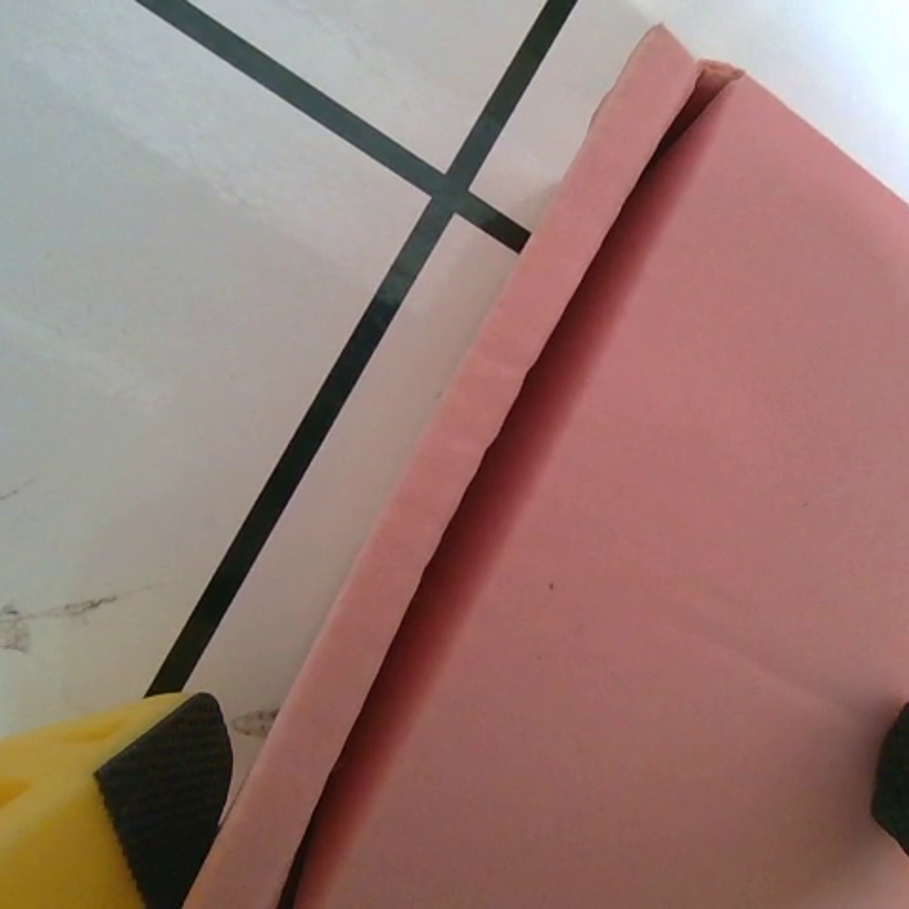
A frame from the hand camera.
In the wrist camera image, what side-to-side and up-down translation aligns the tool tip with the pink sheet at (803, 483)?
right: 1.4 in, then up: 0.9 in
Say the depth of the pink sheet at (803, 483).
4.2 in
